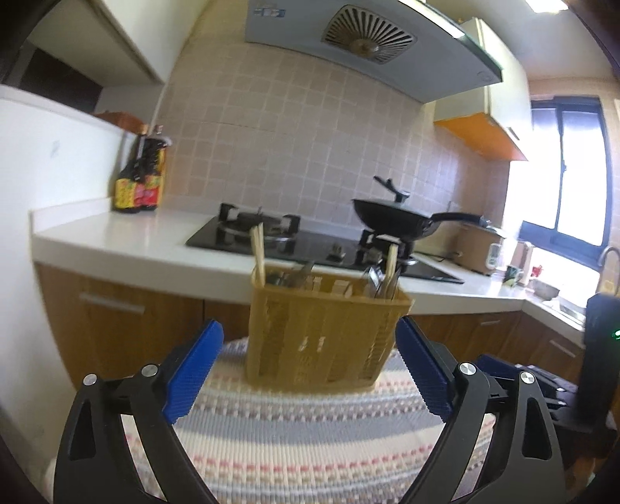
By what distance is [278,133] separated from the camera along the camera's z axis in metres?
0.84

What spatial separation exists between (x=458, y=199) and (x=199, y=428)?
1467 millimetres

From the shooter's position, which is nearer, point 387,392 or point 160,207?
point 387,392

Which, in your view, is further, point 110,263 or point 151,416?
point 110,263

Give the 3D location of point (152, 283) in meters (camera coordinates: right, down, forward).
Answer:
(-0.239, 0.040, 0.303)

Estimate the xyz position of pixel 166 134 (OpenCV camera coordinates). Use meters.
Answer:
(-0.560, -0.480, 0.715)

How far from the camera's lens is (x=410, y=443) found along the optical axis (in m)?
0.20

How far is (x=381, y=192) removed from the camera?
1.02 metres

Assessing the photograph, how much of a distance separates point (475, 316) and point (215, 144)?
41.91 inches

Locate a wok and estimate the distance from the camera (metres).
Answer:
[399,219], 0.640 metres

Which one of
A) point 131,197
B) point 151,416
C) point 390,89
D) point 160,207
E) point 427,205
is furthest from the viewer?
point 427,205

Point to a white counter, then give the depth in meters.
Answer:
[116, 233], 0.356 meters

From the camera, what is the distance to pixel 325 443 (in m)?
0.20

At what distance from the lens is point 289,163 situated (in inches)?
34.75

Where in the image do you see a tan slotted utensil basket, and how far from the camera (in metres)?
(322, 337), 0.252 metres

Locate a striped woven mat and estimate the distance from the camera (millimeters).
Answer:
(295, 438), 203 millimeters

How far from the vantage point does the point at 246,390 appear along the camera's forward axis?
0.26 m

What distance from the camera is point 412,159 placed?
1.01 m

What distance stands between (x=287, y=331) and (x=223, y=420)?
0.13 m

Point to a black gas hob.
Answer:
[310,244]

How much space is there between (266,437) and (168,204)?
878mm

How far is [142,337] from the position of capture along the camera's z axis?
0.33 m
